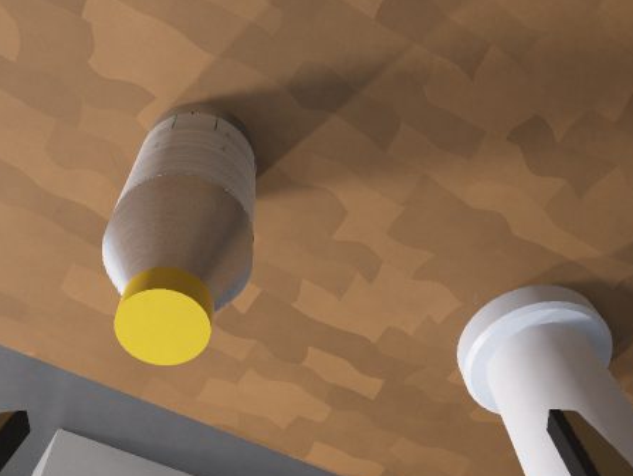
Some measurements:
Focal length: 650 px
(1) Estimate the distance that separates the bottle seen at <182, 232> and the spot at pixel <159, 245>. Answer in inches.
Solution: about 0.3 inches
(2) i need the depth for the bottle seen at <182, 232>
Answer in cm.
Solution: about 21.9 centimetres
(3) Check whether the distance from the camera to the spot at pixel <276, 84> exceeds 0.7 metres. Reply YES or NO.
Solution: NO
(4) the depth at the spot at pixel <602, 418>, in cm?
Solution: about 29.9 centimetres
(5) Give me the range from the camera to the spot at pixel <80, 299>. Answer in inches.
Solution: about 14.3 inches
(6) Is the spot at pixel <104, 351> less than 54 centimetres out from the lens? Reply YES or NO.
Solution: YES
